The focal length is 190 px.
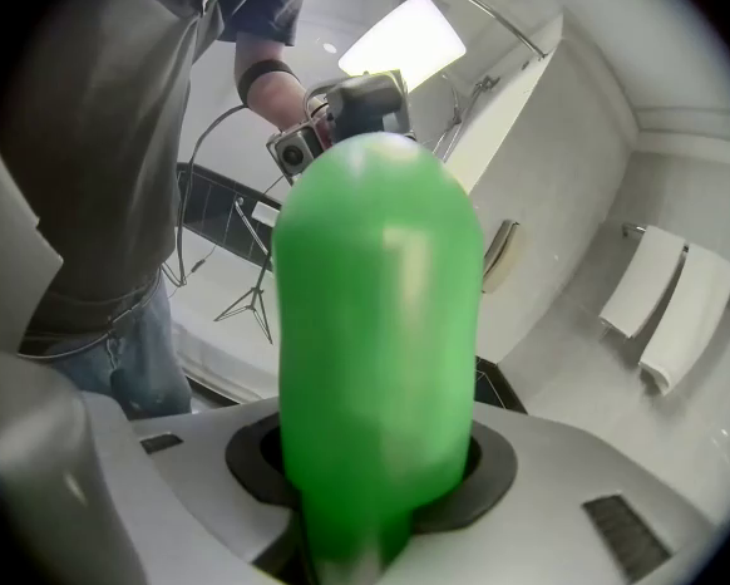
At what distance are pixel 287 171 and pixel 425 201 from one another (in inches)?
6.18

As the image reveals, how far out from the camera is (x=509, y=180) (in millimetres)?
388

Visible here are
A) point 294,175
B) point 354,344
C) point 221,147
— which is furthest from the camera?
point 221,147

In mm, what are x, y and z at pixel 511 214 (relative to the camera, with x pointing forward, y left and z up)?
(429, -411, 223)

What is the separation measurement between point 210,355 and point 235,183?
44.20 inches

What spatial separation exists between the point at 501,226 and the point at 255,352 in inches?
49.74

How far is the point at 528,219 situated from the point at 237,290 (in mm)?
1530

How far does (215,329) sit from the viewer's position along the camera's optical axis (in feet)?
3.11

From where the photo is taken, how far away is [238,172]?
1.04 metres

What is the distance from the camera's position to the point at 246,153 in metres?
0.98

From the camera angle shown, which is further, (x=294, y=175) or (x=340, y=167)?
(x=294, y=175)

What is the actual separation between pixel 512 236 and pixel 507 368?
55.2 cm

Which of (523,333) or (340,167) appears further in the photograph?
(523,333)

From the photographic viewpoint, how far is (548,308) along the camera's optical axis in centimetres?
56.3

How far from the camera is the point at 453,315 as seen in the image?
55 mm

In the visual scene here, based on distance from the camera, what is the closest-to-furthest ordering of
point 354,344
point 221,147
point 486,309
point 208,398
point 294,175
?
point 354,344 → point 294,175 → point 486,309 → point 208,398 → point 221,147

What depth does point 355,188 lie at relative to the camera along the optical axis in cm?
5.2

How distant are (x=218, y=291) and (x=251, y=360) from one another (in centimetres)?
51.2

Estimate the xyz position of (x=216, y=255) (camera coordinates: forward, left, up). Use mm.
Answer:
(1226, 1129, 279)

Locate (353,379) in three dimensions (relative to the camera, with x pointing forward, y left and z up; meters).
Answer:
(0.048, 0.003, -0.023)

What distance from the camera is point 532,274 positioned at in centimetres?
50.8

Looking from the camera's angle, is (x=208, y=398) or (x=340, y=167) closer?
(x=340, y=167)

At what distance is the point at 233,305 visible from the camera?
3.347 ft
